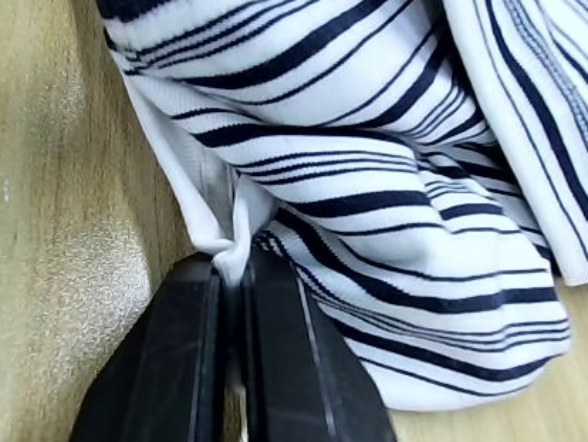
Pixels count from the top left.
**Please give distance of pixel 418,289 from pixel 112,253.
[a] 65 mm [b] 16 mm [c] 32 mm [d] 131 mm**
a

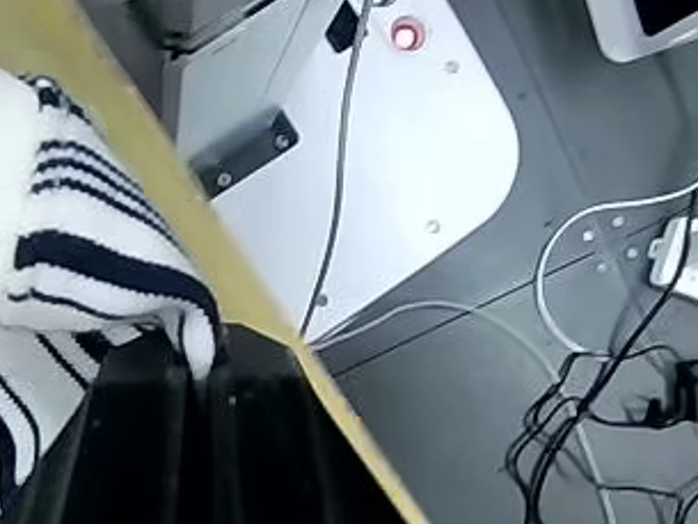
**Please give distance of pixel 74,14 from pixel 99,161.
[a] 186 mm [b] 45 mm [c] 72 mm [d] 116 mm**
c

